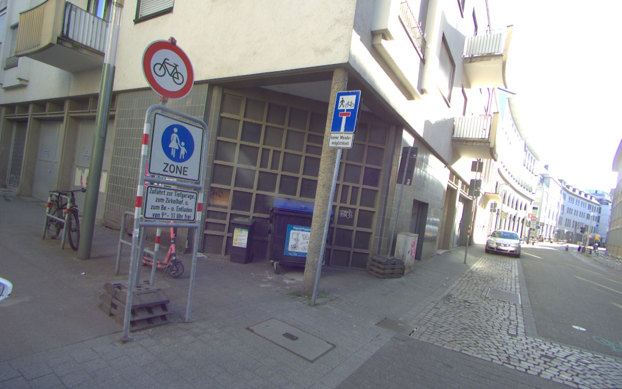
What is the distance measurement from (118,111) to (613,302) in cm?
1409

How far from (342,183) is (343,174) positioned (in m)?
0.22

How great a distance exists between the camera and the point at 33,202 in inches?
473

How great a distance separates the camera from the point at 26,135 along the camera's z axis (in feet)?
47.0

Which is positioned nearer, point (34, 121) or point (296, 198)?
point (296, 198)

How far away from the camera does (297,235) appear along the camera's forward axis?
633 centimetres

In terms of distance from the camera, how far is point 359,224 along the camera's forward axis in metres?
7.85

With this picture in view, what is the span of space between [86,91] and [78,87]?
63cm

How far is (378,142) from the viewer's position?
783cm

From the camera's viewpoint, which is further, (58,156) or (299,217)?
(58,156)

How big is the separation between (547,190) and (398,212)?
278ft

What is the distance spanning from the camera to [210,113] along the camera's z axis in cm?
700

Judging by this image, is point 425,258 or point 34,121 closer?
point 425,258

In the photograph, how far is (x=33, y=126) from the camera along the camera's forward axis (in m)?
12.9

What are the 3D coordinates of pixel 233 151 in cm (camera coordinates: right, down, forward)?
(-176, -112, 715)

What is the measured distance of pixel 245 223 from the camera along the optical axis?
264 inches

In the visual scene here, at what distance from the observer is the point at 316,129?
7.52m

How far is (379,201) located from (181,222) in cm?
547

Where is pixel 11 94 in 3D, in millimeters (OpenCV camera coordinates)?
(-13129, -4578, 13940)

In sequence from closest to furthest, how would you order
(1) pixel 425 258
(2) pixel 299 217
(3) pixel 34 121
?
1. (2) pixel 299 217
2. (1) pixel 425 258
3. (3) pixel 34 121

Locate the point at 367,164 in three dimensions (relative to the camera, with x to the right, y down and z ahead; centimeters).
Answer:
(134, -91, 779)

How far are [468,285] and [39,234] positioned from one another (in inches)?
404

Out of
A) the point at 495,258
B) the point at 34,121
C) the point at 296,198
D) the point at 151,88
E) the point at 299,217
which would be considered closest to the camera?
the point at 151,88
